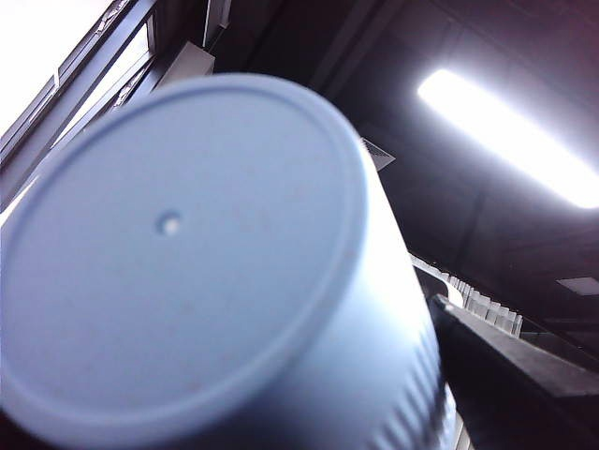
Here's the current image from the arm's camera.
1. What is the distance between pixel column 389, row 304 and pixel column 214, row 410, measured point to point? Answer in centimetres. Just the number.
3.7
2. Checking: how far is pixel column 389, row 304 from my camera right now? Answer in centimetres. Just the number.
8.2
3. Depth estimate for pixel column 214, row 410, please. Answer in centimetres. Just the number.
6.2
4. What depth does the camera see pixel column 164, row 122 at? Answer in centimetres. Just the number.
9.3
5. Looking at this photo, would you say pixel column 136, row 420 is nearer to the camera than pixel column 244, row 103? (yes/no)
yes
6. What's the depth of pixel column 176, row 198 in this frame? Answer in centimetres. Just the number.
8.2
7. How far from the camera would you say pixel column 339, row 124 is? Answer in centimetres. Just the number.
8.3
